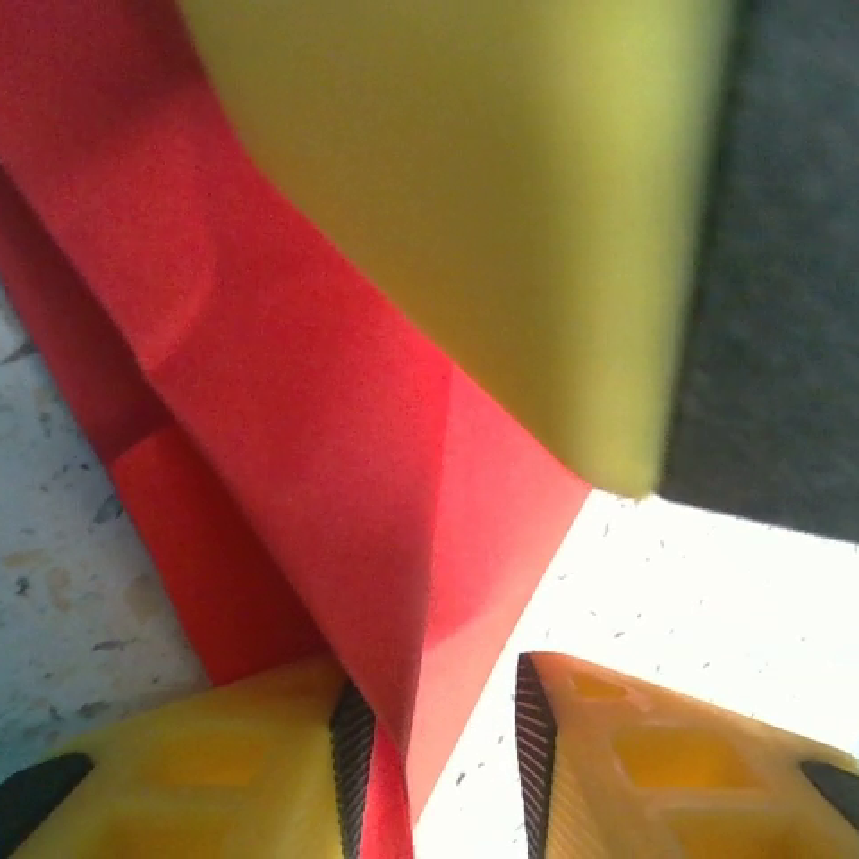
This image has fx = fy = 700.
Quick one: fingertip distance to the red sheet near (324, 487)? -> 3.6 cm
